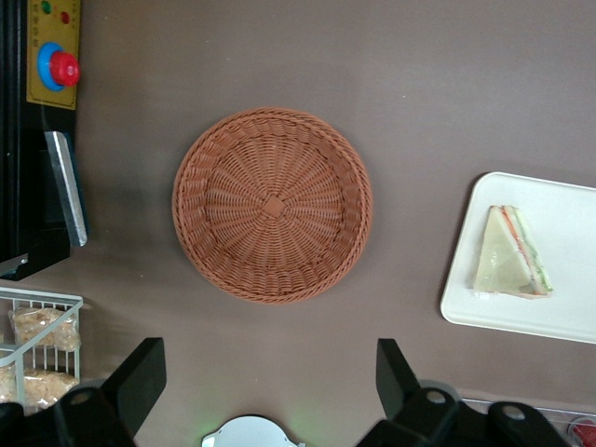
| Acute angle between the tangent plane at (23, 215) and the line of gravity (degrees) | 2 |
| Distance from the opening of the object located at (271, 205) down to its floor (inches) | 1.8 |
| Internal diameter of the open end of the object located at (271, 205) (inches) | 10.7 |
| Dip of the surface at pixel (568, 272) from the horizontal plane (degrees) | 1 |
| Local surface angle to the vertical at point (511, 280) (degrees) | 0 |
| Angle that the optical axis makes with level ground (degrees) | 77 |
